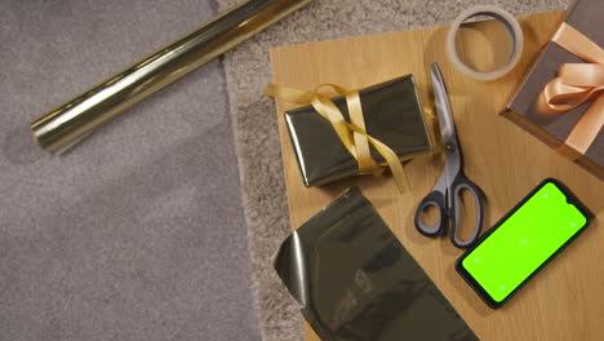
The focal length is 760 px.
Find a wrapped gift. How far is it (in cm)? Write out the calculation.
Position in the image: (378, 122)
Endpoints: (296, 154), (421, 110)
Size in pixels = √((421 − 296)² + (154 − 110)²) = 133 px
Real size ≈ 15.1 cm
Distance from the camera = focal length × real size ÷ size in pixels = 760 × 15.1 ÷ 133 = 86.3 cm
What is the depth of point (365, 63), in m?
0.902
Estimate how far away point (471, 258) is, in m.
0.863
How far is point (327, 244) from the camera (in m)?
0.875
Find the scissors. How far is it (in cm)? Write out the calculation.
Position in the image: (449, 176)
Endpoints: (436, 63), (453, 244)
Size in pixels = √((453 − 436)² + (244 − 63)²) = 182 px
Real size ≈ 20.9 cm
Distance from the camera = focal length × real size ÷ size in pixels = 760 × 20.9 ÷ 182 = 87.3 cm
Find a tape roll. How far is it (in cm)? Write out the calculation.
Position in the image: (494, 16)
Endpoints: (449, 57), (519, 26)
Size in pixels = √((519 − 449)² + (57 − 26)²) = 77 px
Real size ≈ 8.6 cm
Distance from the camera = focal length × real size ÷ size in pixels = 760 × 8.6 ÷ 77 = 84.9 cm
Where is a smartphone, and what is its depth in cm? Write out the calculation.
Position in the image: (523, 242)
Endpoints: (473, 287), (573, 195)
Size in pixels = √((573 − 473)² + (287 − 195)²) = 136 px
Real size ≈ 15.4 cm
Distance from the camera = focal length × real size ÷ size in pixels = 760 × 15.4 ÷ 136 = 86.1 cm
